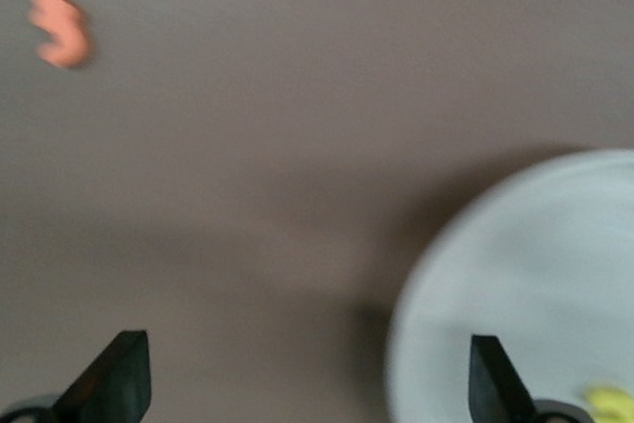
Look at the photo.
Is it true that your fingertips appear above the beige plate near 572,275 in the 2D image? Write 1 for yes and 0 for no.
0.
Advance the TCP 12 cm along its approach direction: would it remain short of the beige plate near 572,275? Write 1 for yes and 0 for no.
0
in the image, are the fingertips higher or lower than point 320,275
In the image, the fingertips appear lower than point 320,275.
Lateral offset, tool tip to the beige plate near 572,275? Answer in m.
Measured left/right from the fingertips, the beige plate near 572,275 sits 0.12 m right.
